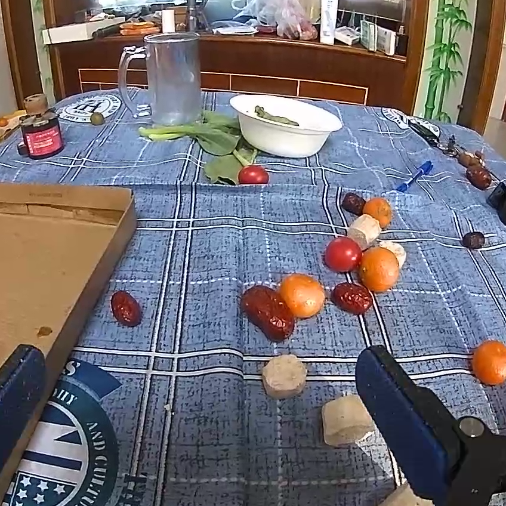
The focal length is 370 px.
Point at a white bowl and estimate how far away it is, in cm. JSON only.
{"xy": [284, 132], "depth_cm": 42.3}
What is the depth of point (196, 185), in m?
0.381
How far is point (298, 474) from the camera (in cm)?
16.8
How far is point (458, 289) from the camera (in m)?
0.271
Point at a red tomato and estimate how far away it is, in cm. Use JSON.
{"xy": [341, 253], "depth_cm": 28.5}
